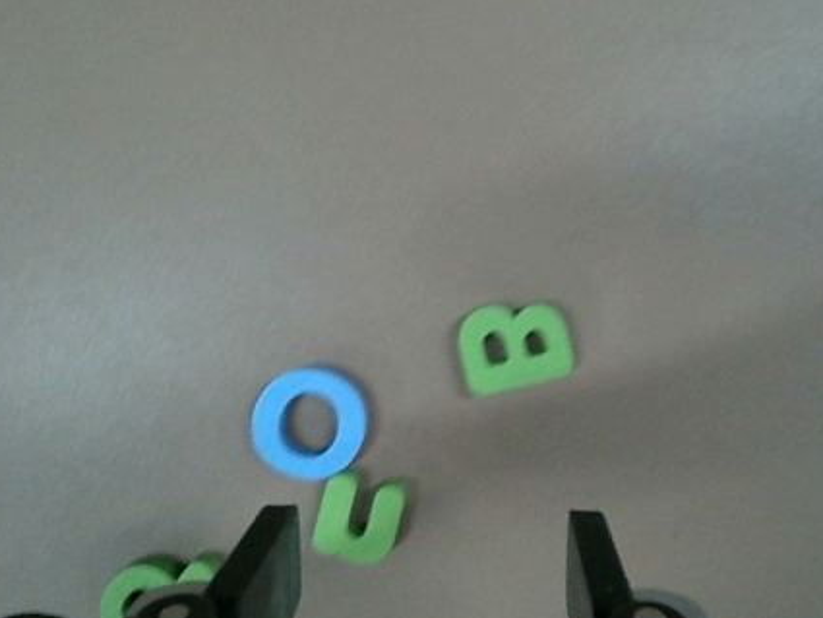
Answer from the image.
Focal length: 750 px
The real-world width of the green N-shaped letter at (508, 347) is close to 3.2 centimetres.
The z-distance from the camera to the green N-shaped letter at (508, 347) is 22.1 centimetres.
